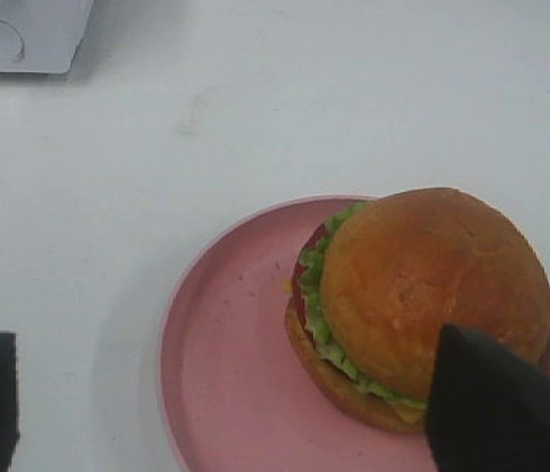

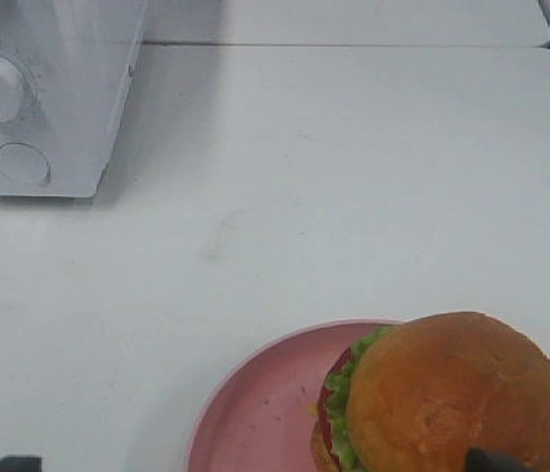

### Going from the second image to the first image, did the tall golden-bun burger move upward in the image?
yes

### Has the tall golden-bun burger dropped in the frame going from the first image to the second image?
yes

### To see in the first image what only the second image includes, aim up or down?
up

